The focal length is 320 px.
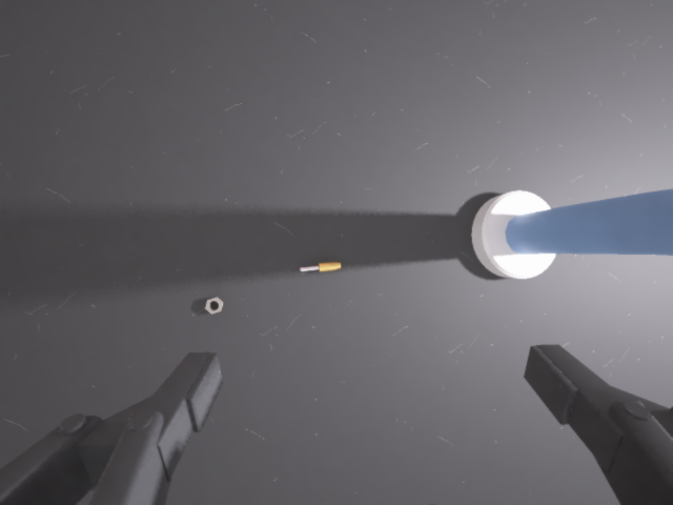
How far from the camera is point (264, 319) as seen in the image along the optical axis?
0.298 m

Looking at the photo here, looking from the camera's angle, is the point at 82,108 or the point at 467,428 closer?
the point at 82,108

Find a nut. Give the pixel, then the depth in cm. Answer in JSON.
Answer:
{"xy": [213, 310], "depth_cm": 28.4}

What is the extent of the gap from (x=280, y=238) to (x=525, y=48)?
1.130ft

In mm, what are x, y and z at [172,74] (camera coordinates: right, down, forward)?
(-148, -162, 291)

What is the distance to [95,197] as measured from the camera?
27.6 cm

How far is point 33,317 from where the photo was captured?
0.265 metres

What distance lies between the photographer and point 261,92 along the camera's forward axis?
305mm

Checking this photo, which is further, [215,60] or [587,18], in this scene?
[587,18]

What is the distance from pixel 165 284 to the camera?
28.4cm

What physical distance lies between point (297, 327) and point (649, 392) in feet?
1.361

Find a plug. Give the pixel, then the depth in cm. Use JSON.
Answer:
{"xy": [323, 266], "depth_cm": 30.1}

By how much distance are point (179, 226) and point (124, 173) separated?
0.213ft

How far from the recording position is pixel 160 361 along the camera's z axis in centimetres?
28.1

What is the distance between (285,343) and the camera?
0.300 meters

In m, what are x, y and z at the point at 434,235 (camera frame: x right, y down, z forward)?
(0.101, -0.018, 0.331)

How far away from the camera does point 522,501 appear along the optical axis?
33.7 centimetres

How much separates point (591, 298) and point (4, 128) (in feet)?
1.938

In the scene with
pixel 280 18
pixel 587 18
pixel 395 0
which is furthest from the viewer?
pixel 587 18
